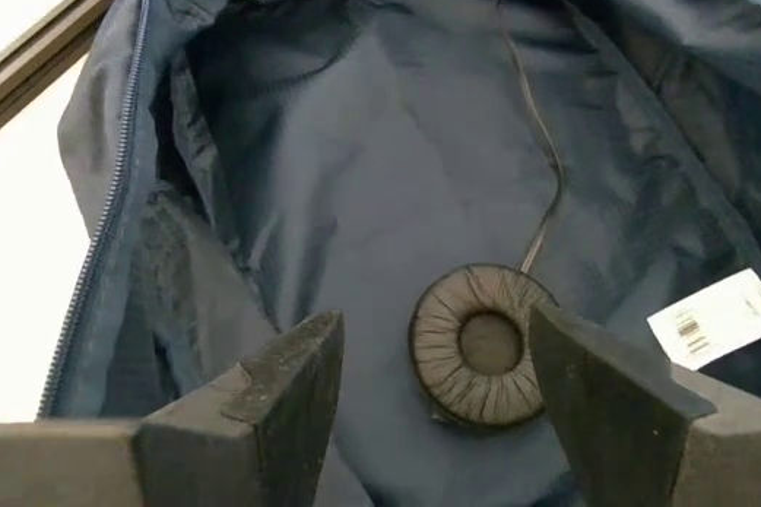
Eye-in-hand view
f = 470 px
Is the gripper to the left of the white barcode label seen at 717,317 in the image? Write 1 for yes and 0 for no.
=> 1
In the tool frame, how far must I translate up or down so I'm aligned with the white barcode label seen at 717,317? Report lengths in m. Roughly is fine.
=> 0.06 m down
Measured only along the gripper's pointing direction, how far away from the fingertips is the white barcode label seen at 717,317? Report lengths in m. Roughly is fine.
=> 0.11 m
